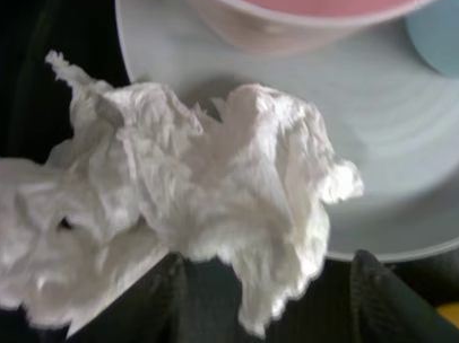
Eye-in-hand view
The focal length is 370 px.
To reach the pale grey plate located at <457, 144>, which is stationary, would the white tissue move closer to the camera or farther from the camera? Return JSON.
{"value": "farther"}
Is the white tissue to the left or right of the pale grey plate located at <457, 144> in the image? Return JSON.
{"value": "left"}
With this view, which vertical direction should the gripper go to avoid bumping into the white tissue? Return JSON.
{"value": "down"}
